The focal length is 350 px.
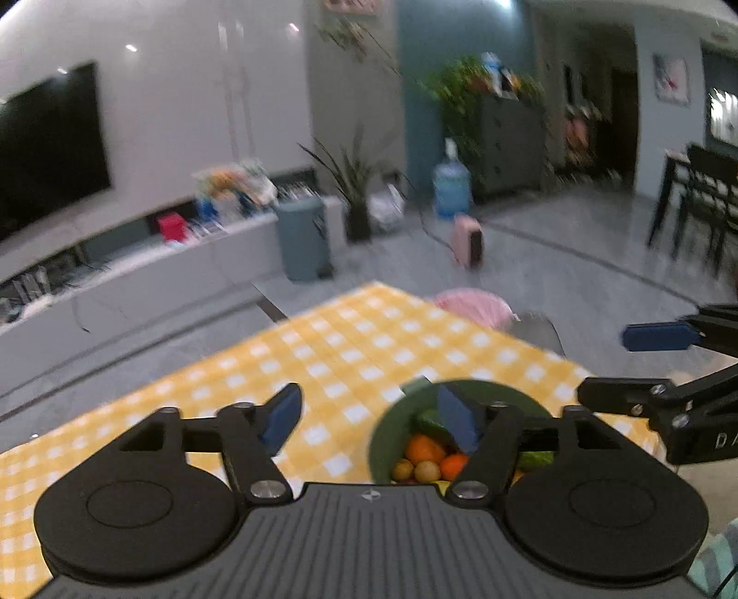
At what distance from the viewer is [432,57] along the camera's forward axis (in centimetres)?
215.9

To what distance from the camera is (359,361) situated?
21.02 inches

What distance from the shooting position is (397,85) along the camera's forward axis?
2.11m

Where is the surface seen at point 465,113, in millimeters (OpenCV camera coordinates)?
(735, -1541, 2325)

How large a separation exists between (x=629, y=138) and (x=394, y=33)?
446.4 centimetres

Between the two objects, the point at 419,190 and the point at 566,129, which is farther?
the point at 566,129

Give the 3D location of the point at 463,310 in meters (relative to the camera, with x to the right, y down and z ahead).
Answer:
(0.284, 0.004, 1.049)

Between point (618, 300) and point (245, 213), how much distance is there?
6.599 feet

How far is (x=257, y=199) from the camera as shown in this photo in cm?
177.4

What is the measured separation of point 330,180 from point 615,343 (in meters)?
1.87

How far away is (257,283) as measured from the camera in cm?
177.8

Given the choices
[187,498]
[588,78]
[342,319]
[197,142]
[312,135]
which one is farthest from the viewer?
[588,78]

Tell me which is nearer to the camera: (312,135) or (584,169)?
(312,135)

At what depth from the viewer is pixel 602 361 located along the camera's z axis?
104.1 centimetres

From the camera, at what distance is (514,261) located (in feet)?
5.85

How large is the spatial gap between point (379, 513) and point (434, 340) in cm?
51.5

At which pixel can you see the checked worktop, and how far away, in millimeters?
[350,341], 578 millimeters

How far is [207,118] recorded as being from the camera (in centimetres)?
149.1
